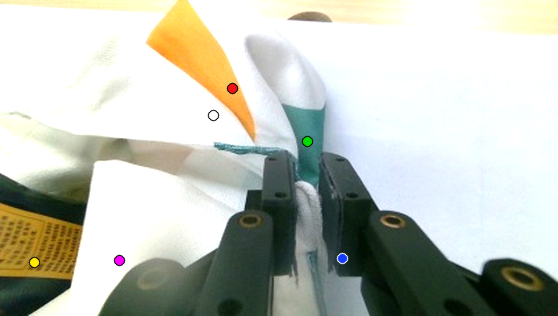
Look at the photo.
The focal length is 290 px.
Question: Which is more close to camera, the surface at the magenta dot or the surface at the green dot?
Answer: the surface at the magenta dot

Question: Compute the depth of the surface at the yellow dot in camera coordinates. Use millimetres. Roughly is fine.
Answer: 105 mm

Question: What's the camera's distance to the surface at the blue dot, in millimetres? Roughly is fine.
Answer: 76 mm

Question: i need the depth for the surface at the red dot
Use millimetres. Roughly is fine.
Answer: 123 mm

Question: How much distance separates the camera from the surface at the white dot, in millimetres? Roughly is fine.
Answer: 117 mm

